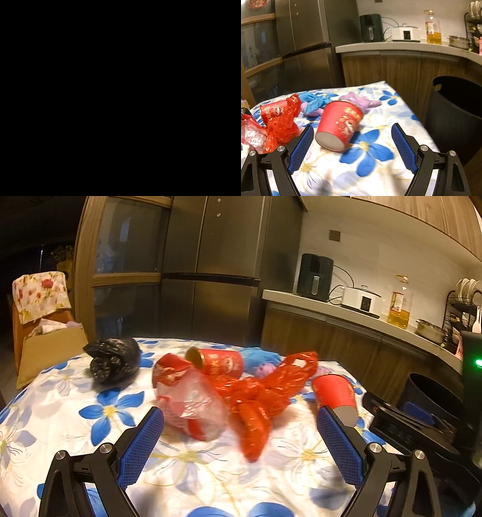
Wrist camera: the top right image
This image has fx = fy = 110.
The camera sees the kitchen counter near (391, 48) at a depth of 26.4 inches.
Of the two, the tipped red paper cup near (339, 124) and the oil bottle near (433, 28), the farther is the oil bottle.
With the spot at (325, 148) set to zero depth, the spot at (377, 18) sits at 28.5 inches.
